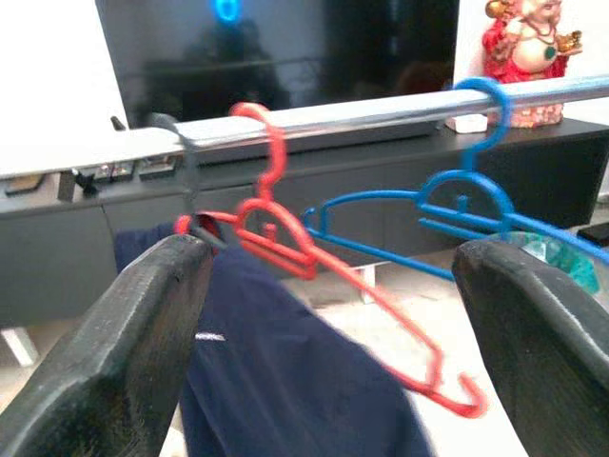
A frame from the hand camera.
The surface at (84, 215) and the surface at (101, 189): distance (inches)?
Roughly 3.1 inches.
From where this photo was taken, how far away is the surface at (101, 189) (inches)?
About 36.4 inches from the camera.
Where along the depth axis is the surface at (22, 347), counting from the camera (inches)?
I'd say 40.7 inches.
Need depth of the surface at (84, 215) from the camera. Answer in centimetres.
Looks like 87.7 centimetres.
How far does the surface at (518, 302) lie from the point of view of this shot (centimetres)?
Maybe 7.4 centimetres.
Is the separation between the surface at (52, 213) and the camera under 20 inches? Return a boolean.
False
